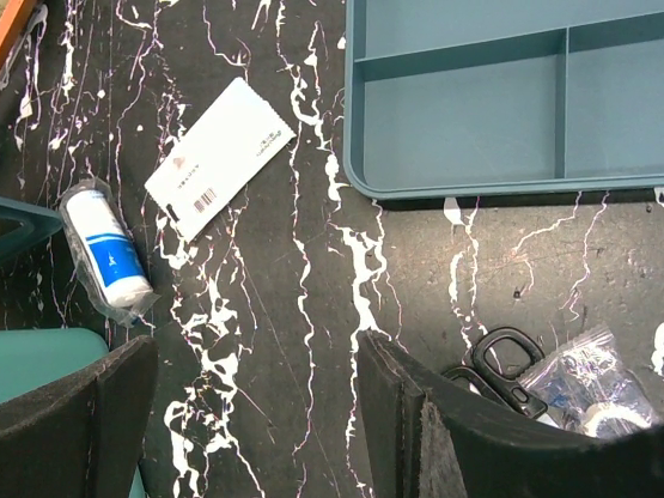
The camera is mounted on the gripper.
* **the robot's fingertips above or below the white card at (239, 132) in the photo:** Below.
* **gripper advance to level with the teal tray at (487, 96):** 160 millimetres.
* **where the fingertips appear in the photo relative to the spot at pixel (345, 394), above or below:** Above.
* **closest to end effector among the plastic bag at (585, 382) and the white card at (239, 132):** The plastic bag.
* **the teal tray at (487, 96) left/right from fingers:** Right 123 millimetres.
